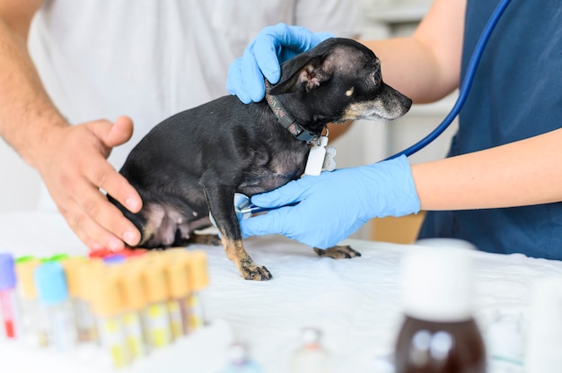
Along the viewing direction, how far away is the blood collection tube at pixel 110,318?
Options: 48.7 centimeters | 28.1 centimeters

48.7 centimeters

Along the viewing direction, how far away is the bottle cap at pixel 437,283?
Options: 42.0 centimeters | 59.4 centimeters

42.0 centimeters

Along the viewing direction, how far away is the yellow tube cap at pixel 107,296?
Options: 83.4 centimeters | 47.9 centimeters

47.9 centimeters

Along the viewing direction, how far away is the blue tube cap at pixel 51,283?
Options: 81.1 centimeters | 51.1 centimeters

51.1 centimeters

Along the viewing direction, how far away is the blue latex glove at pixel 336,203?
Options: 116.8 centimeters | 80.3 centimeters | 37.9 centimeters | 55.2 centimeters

80.3 centimeters

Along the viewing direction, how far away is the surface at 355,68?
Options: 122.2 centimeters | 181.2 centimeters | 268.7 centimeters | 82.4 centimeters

82.4 centimeters

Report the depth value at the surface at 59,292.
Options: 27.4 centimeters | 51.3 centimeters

51.3 centimeters

